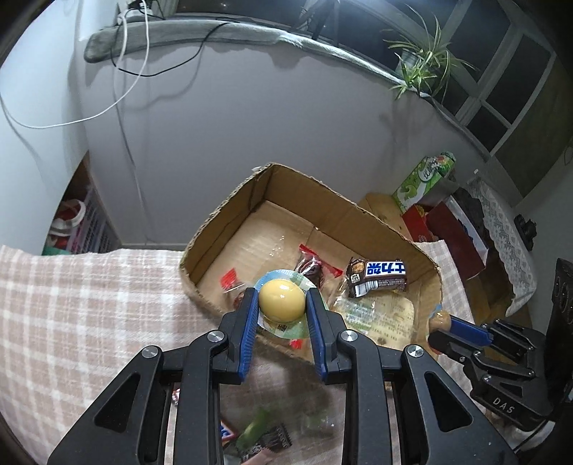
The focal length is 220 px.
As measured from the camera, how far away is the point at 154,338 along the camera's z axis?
16.2cm

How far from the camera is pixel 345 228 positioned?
268mm

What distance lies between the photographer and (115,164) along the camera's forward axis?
47.2 centimetres

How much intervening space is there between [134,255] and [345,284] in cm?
22.4

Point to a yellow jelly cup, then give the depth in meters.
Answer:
(282, 299), 0.107 meters

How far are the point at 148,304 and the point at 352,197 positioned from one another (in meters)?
0.808

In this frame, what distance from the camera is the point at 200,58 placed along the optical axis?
0.320 meters

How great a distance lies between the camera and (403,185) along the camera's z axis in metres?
0.806

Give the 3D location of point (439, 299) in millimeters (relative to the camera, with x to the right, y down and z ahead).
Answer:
(190, 75, 211)

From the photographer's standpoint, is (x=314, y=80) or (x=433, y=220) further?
(x=433, y=220)

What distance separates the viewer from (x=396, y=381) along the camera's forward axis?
60 millimetres

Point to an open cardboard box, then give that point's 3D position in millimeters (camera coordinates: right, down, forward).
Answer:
(358, 230), at (94, -9, 263)

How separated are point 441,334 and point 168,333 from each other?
0.237 meters

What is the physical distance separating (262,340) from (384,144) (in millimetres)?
699

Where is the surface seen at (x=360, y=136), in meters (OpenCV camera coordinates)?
(0.234, -0.304, 0.582)

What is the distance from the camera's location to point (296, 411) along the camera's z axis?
6.41 inches

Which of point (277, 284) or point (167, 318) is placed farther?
point (167, 318)

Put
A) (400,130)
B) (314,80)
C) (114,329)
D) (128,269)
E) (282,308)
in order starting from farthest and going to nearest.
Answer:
(400,130)
(314,80)
(128,269)
(114,329)
(282,308)

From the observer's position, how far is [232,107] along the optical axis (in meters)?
0.443
